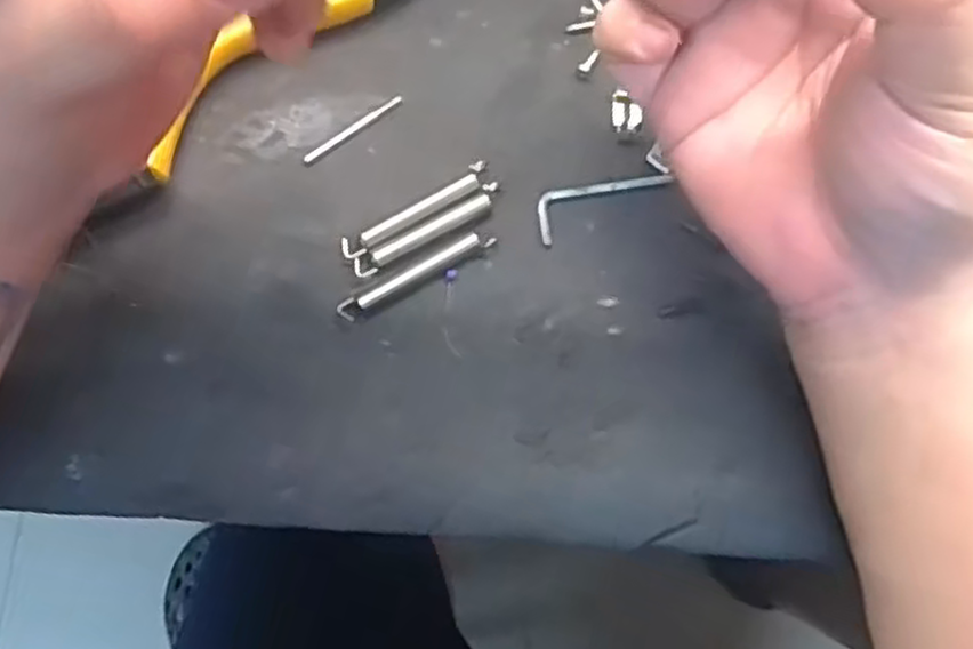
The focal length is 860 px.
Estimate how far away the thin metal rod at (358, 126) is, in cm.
33.7
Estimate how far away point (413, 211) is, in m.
0.324
